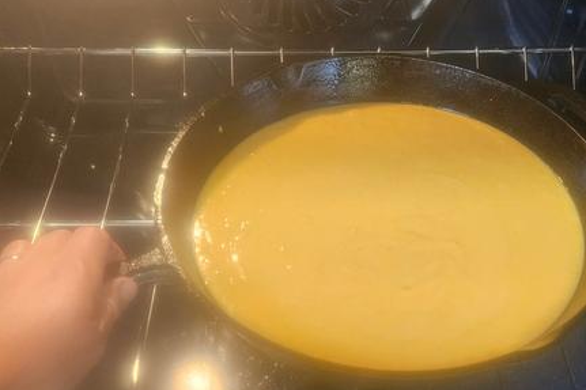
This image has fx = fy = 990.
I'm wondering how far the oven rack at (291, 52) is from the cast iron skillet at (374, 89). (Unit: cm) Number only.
7.3

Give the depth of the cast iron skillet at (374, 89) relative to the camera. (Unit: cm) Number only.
78.7

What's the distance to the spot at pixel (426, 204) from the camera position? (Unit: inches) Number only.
28.0

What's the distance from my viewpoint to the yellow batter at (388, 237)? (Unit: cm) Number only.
68.2

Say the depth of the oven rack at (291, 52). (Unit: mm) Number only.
791

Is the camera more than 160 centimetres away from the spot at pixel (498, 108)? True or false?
False

